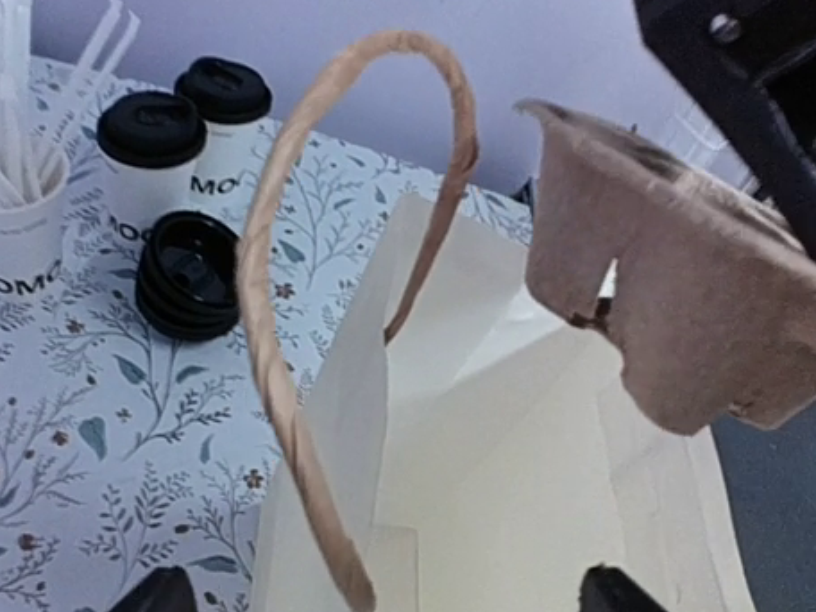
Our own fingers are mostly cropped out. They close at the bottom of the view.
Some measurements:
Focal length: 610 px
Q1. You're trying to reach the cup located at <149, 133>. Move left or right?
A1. Looks like left.

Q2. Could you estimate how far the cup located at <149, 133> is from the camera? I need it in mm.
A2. It's about 421 millimeters away.

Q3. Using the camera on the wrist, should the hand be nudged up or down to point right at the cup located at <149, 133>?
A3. Shift up.

